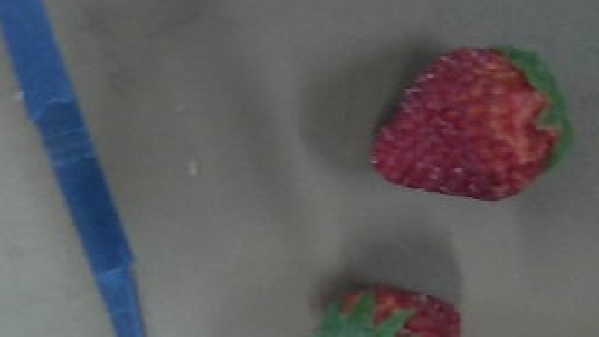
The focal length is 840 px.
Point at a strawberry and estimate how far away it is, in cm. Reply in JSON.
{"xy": [480, 127], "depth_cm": 16.5}
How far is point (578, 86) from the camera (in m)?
0.193
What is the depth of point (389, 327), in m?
0.176
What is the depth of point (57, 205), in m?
0.186
